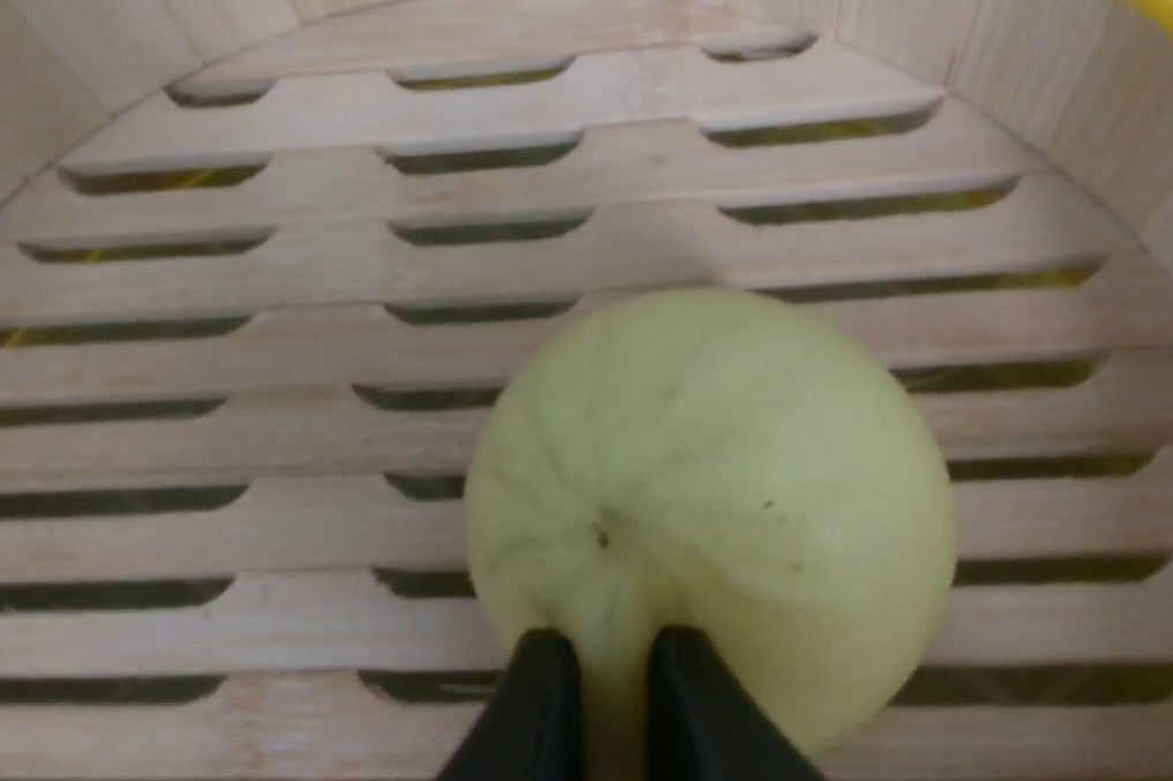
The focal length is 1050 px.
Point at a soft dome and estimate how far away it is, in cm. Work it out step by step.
Pixel: (721, 488)
Endpoints: (587, 316), (831, 743)
Apparent size = √((831 - 587)² + (743 - 316)²) = 492 px
True size ≈ 5.4 cm
Distance = focal length · true size / apparent size = 1050 · 5.4 / 492 = 11.5 cm
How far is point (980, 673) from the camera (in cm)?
13.6
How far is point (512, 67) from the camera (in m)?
0.18
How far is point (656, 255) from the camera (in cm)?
15.9
